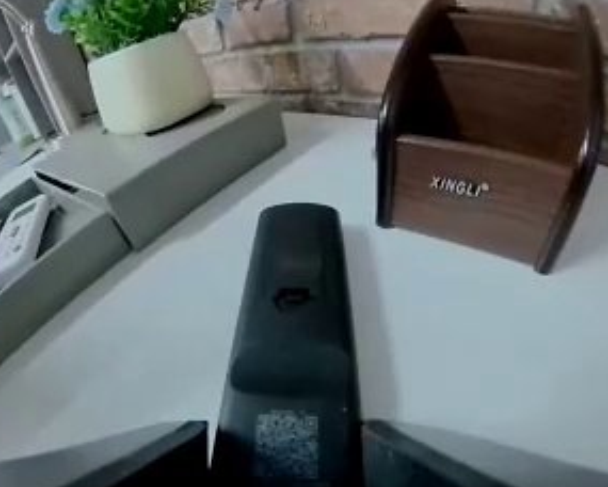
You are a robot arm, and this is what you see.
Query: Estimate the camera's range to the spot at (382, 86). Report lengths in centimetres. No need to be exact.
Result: 32 centimetres
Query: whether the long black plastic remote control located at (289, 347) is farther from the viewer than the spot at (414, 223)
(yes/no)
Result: no
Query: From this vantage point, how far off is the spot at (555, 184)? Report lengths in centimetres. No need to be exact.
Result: 12 centimetres
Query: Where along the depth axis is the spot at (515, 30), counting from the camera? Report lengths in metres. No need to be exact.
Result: 0.16 metres
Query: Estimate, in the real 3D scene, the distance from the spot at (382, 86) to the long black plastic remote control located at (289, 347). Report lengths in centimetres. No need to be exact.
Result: 30 centimetres
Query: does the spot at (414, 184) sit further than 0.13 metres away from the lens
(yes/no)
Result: yes
